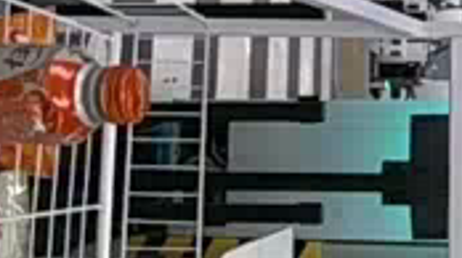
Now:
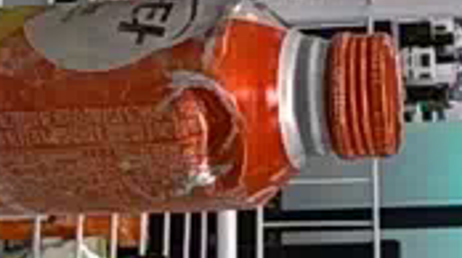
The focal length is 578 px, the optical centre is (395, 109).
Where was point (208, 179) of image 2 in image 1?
[41, 129]
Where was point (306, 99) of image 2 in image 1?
[87, 96]
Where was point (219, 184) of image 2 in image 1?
[46, 131]
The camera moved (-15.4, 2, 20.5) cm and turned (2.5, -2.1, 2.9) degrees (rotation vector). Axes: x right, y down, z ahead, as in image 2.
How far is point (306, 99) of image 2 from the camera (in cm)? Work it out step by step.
In image 1: (87, 96)
Lens distortion: small
With the camera's turn undone = (87, 96) rotated by (-2.5, 2.1, -2.9) degrees = (114, 136)
Shift in x = 114 - 306 = -192 px
Pixels from centre = 114 - 395 = -281 px
Depth = (focal length * move right - pixels from centre * move ahead) / shift = (578 * (-15.4) - (-281) * 20.5) / (-192) = (-8901.2 - (-5760.5)) / (-192) = -3140.7 / (-192) = 16.4 cm
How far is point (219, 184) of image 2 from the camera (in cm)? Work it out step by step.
In image 1: (46, 131)
Lens distortion: small
With the camera's turn undone = (46, 131) rotated by (-2.5, 2.1, -2.9) degrees = (75, 172)
Shift in x = 75 - 219 = -144 px
Pixels from centre = 75 - 395 = -320 px
Depth = (focal length * move right - pixels from centre * move ahead) / shift = (578 * (-15.4) - (-320) * 20.5) / (-144) = (-8901.2 - (-6560)) / (-144) = -2341.2 / (-144) = 16.3 cm
